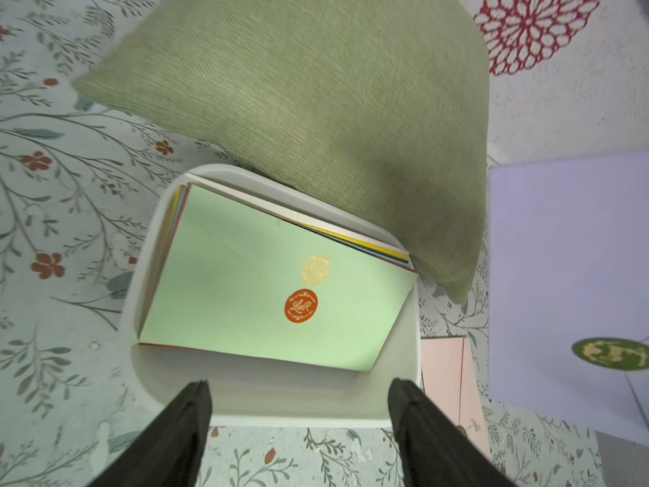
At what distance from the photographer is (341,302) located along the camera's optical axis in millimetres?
231

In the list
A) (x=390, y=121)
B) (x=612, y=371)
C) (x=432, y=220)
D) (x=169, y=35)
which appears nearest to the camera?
(x=612, y=371)

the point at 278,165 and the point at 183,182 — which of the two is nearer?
the point at 183,182

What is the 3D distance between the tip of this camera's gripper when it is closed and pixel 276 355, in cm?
13.2

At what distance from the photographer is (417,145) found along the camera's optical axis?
239 mm

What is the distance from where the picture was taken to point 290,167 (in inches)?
8.29

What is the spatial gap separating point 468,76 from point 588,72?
37.6 centimetres

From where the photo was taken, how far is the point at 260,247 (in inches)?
7.36

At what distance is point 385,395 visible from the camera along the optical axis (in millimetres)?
260

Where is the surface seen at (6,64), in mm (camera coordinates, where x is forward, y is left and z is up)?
(193, 247, 130)

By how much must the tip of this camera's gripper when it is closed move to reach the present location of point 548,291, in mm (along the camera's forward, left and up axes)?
(33, -105, 30)

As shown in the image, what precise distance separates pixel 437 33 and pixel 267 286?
275 mm

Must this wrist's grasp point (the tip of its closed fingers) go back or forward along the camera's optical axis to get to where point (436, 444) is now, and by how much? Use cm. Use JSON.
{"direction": "back", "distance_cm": 2.8}

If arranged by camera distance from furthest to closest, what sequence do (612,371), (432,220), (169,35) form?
1. (432,220)
2. (169,35)
3. (612,371)

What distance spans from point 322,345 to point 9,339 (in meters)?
0.213

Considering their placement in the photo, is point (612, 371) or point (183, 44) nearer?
point (612, 371)

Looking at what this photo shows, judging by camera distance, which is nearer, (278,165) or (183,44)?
(183,44)

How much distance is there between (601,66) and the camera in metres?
0.496

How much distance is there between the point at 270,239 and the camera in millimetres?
189

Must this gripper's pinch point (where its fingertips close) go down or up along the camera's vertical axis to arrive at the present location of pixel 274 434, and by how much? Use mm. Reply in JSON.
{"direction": "down", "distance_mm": 103}

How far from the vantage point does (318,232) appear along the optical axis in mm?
208

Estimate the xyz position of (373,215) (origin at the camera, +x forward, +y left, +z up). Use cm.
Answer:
(24.7, -4.3, 2.3)

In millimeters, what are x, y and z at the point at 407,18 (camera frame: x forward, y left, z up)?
(240, -71, 183)

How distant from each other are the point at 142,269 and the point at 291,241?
0.309 feet

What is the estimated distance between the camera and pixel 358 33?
0.685 feet

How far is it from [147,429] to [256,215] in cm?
13.0

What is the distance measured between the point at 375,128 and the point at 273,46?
0.092m
